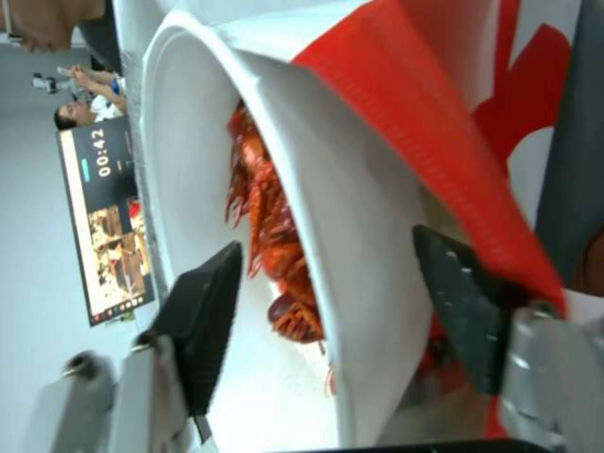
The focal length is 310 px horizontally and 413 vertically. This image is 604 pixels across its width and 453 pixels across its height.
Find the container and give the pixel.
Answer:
(189, 125)

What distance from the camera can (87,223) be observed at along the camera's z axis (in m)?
0.946

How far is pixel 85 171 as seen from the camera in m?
0.946

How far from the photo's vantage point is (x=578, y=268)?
0.287 m

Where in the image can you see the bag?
[441,125]

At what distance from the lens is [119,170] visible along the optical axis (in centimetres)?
99.2

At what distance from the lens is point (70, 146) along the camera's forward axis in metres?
0.934

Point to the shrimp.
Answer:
(270, 239)

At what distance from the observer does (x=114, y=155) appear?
0.985 m

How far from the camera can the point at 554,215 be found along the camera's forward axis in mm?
294

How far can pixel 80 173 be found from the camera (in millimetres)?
940
